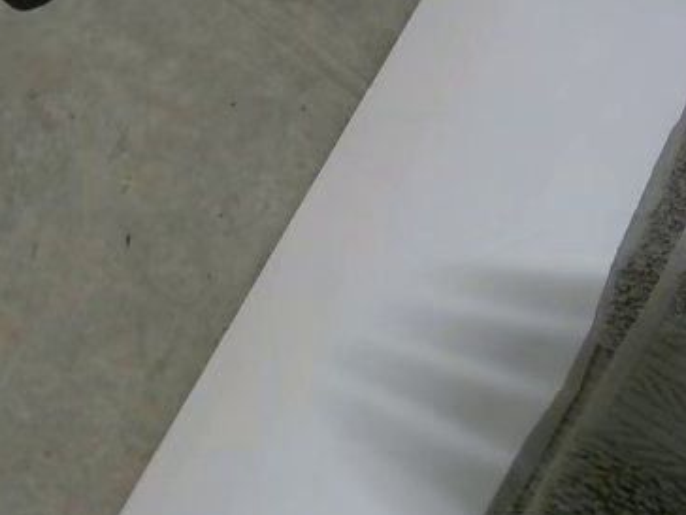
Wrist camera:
From this vantage point, how far off is the spot at <357, 446> in m? -> Somewhere near 0.349 metres.
Camera-to-spot at <449, 376> range in m? -> Close to 0.320 metres.
Compute the depth of the spot at <91, 431> in camera coordinates. Use m. -> 0.534 metres.
Could you estimate how far the spot at <176, 512> is from the camera in m? -> 0.471 metres or so.
At what distance from the camera does the spot at <210, 48> appear in m? -> 0.553 metres.
Report the depth value at the spot at <166, 116>. Use m. -> The camera is 0.543 metres from the spot at <166, 116>.
How far is the spot at <311, 151> from where the picture was taken in m? -> It's 0.592 metres away.
